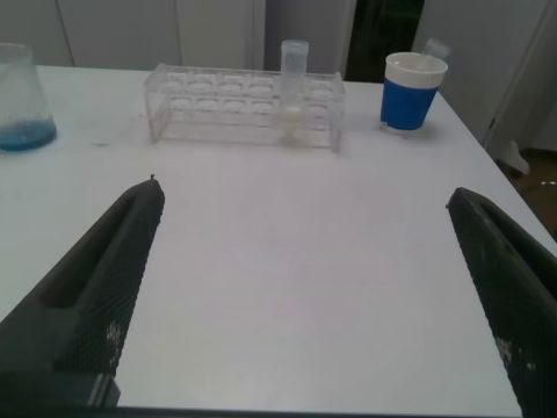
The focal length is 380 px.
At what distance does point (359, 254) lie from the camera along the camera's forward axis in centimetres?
33.8

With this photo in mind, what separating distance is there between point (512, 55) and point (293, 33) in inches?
32.56

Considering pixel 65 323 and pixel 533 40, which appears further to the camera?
pixel 533 40

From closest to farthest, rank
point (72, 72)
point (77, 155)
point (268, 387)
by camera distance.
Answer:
point (268, 387) < point (77, 155) < point (72, 72)

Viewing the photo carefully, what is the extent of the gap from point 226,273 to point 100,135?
0.288 metres

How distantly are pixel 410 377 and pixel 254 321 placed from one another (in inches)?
4.52

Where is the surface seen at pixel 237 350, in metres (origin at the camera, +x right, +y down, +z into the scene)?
(-0.029, 0.099, 0.264)

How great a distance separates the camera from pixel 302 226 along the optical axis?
36.4cm

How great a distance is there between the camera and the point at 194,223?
36.1 centimetres

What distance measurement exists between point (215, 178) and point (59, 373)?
0.364 metres

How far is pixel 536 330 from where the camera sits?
0.263ft

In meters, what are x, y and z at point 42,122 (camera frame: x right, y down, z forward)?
(-0.282, -0.103, 0.444)

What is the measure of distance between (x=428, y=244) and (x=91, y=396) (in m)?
0.340

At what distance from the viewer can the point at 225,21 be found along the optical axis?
1.129 m

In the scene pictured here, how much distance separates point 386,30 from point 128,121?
7.745 ft

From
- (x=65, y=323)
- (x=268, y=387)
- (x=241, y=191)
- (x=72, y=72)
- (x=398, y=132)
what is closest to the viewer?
(x=65, y=323)

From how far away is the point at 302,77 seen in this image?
45.3 cm

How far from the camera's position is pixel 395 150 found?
48.5 cm

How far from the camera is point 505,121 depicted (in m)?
1.548

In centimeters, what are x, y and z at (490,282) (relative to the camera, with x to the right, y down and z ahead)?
(5.6, 2.0, 10.0)

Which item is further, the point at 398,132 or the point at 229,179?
the point at 398,132

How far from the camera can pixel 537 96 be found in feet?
5.296

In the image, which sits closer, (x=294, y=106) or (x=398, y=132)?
(x=294, y=106)
